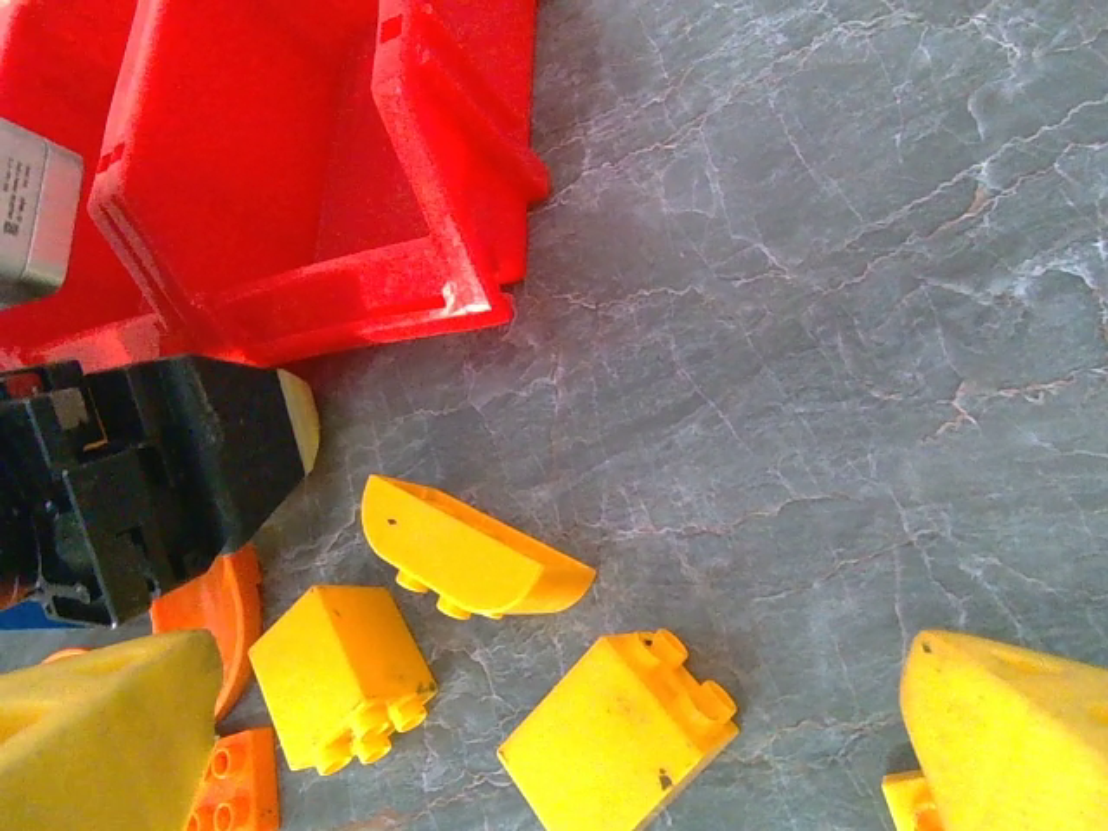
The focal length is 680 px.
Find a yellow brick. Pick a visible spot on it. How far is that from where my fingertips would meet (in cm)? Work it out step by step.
Where the fingertips would meet: pixel (563, 664), depth ~ 9.3 cm
Yellow brick: pixel (629, 726), depth ~ 14.2 cm
Ahead = object depth - fingertip depth = 14.2 - 9.3 = 4.9 cm
Right of the fingertips ~ 1.4 cm
Down from the fingertips ~ 3.2 cm
Total distance = sqrt(ahead**2 + right**2 + down**2) = sqrt(4.9**2 + 1.4**2 + 3.2**2) = 6.0 cm
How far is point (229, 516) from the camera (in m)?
0.195
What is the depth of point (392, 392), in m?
0.241
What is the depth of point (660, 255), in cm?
20.3
